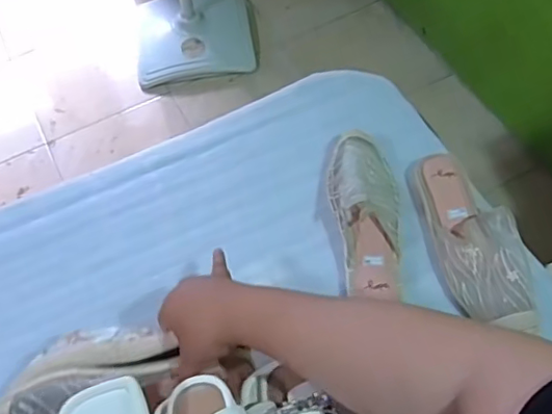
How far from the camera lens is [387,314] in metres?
0.437

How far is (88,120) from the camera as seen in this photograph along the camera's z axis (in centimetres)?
191.3

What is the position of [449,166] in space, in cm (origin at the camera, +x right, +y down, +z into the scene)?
(22.7, -5.2, 77.2)

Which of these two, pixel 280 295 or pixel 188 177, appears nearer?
pixel 280 295

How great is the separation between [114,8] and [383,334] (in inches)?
85.29

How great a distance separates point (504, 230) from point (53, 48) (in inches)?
74.97

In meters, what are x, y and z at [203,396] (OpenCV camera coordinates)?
(-0.059, 0.155, 0.490)

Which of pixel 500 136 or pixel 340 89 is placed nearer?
pixel 340 89

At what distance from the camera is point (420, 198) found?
2.517ft

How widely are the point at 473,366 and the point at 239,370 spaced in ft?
0.949

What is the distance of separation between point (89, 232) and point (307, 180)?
29.4cm

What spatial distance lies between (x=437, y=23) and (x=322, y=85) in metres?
1.132

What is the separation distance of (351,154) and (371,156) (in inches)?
1.11

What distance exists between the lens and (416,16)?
6.267 ft

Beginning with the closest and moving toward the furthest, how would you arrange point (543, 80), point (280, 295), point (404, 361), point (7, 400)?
point (404, 361), point (280, 295), point (7, 400), point (543, 80)

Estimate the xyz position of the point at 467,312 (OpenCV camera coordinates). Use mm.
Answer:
(221, 122, 682)

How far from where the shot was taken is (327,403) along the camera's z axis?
49.9cm

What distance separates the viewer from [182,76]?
75.73 inches

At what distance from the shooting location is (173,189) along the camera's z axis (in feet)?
2.696

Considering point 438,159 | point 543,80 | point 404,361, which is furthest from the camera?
point 543,80

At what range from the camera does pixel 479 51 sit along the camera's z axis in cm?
170.1

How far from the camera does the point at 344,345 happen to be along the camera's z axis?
461 mm

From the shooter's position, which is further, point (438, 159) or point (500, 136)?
point (500, 136)
